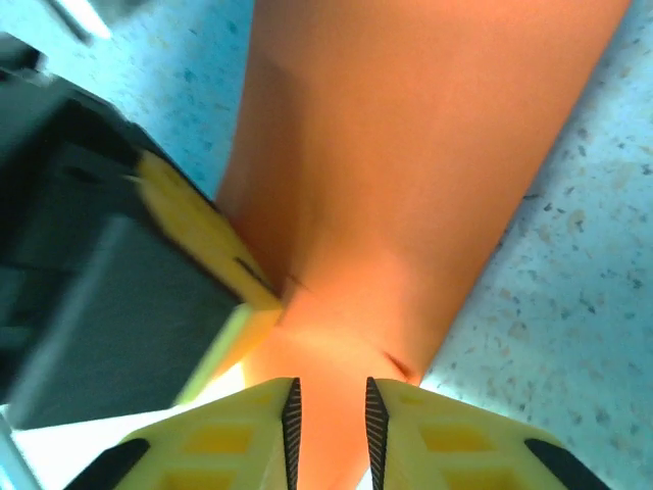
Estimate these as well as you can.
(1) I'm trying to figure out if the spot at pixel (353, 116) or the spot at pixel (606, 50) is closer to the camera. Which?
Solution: The spot at pixel (606, 50)
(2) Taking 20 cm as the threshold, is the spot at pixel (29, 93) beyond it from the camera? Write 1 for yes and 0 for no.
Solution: 0
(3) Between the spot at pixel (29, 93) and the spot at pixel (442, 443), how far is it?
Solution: 10.8 cm
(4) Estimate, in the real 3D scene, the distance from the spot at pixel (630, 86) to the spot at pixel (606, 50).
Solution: 0.9 cm
